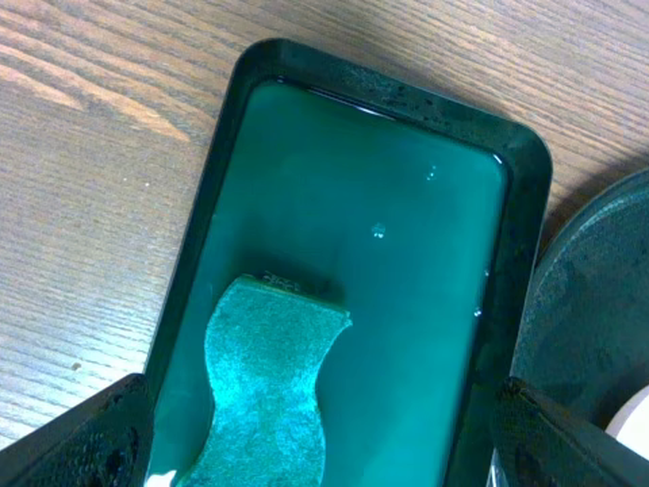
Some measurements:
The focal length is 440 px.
- Camera-to-point at x=114, y=80 range, in cm? Roughly is fine. Number only.
= 25
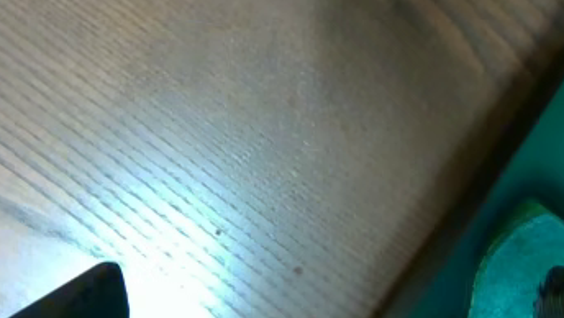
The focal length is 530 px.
- Camera-to-point at x=351, y=286 range, in cm? Roughly is fine. Number only.
= 28
